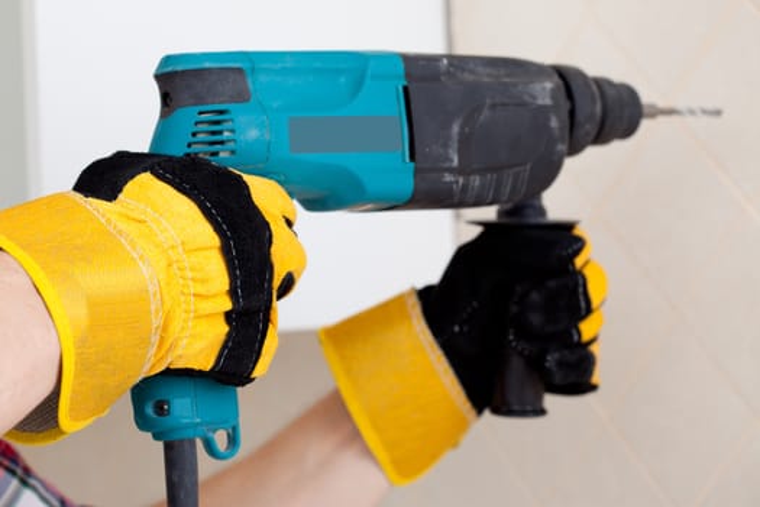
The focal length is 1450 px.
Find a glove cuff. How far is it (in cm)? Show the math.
Pixel: (398, 386)
Edge pixels: (365, 310), (432, 465)
Size in pixels = √((432 − 365)² + (465 − 310)²) = 169 px
Actual size ≈ 12.6 cm
Distance from the camera = focal length × actual size / size in pixels = 1450 × 12.6 / 169 = 108.1 cm
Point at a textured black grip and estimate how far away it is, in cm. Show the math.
Pixel: (513, 362)
Edge pixels: (516, 415), (527, 200)
Size in pixels = √((527 − 516)² + (415 − 200)²) = 215 px
Actual size ≈ 15.4 cm
Distance from the camera = focal length × actual size / size in pixels = 1450 × 15.4 / 215 = 103.9 cm
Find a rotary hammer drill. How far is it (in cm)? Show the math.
Pixel: (375, 157)
Edge pixels: (132, 391), (618, 83)
Size in pixels = √((618 − 132)² + (391 − 83)²) = 575 px
Actual size ≈ 38.5 cm
Distance from the camera = focal length × actual size / size in pixels = 1450 × 38.5 / 575 = 97.1 cm
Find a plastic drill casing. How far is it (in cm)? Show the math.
Pixel: (293, 122)
Edge pixels: (159, 90), (406, 145)
Size in pixels = √((406 − 159)² + (145 − 90)²) = 253 px
Actual size ≈ 16.4 cm
Distance from the camera = focal length × actual size / size in pixels = 1450 × 16.4 / 253 = 94.0 cm
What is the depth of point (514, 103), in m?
1.008
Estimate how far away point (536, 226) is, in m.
1.051
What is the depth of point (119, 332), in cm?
76.9
